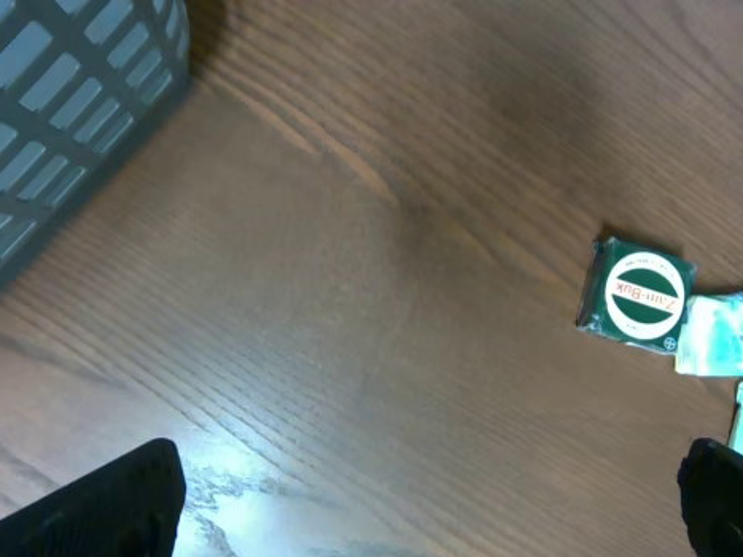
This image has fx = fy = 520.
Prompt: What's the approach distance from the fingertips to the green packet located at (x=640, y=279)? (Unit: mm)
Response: approximately 229mm

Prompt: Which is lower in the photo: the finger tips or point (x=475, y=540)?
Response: point (x=475, y=540)

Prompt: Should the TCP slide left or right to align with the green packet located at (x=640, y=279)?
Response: right

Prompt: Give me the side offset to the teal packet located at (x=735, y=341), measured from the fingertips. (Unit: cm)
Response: 20.0cm to the right

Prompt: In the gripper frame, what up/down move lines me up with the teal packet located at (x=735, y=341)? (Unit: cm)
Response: 10.5cm down

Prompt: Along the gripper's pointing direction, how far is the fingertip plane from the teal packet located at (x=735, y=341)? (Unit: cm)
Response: approximately 21.3cm

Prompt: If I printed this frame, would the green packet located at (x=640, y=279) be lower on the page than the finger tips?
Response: no

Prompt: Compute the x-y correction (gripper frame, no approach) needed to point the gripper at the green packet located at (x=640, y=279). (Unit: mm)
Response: 137mm to the right, 69mm down

